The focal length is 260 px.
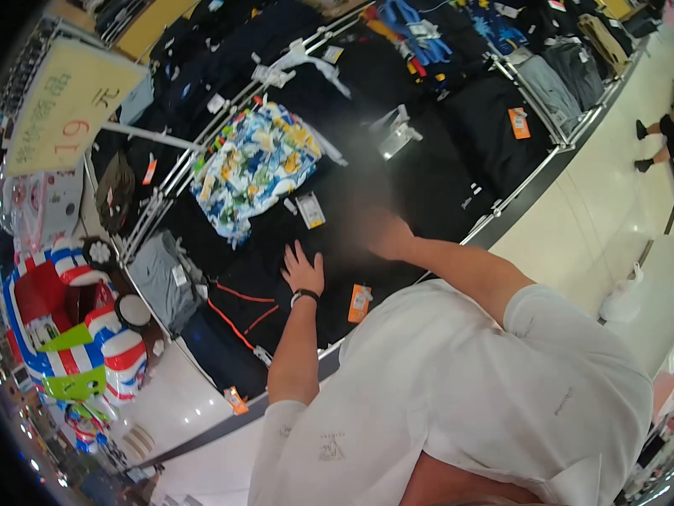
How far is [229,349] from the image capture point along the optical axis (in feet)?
2.67

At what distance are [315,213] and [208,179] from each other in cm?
31.7

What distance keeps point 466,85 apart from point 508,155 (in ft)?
0.82

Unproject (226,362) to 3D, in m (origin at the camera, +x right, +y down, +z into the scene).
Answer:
(-0.403, 0.386, 0.808)

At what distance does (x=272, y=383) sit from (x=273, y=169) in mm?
497

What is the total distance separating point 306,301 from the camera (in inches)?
22.67

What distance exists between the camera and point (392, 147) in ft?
1.75

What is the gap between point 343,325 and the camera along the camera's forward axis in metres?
0.67

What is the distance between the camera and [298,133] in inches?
24.54

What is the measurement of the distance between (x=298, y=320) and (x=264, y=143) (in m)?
0.42

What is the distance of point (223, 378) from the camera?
2.609 ft

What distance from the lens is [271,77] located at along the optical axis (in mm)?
557

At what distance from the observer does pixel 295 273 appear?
670 millimetres

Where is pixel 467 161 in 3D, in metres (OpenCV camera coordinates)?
(0.365, -0.260, 0.638)

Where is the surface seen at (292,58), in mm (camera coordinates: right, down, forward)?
(-138, -524, 554)

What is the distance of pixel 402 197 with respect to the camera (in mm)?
671
